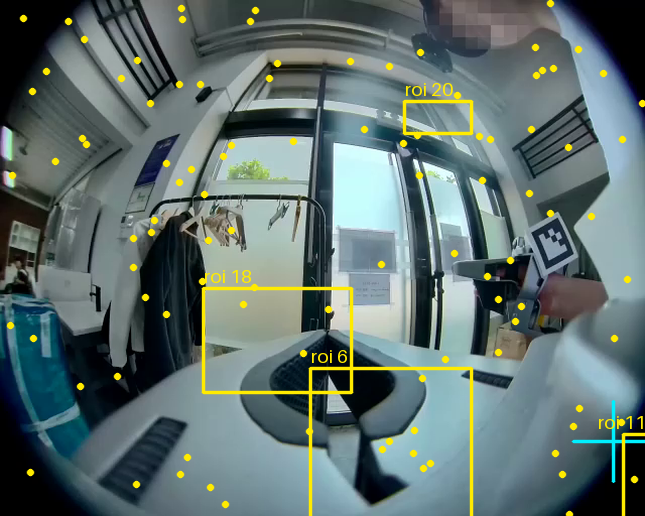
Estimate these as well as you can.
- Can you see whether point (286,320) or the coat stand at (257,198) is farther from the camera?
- Point (286,320)
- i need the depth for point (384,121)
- 114.5 cm
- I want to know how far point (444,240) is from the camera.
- 110.1 cm
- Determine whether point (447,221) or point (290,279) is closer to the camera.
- Point (290,279)
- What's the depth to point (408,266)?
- 103.0 cm
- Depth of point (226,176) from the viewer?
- 108.8 cm
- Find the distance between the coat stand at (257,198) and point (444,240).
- 143.5 cm
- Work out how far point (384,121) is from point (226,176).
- 157.8 cm
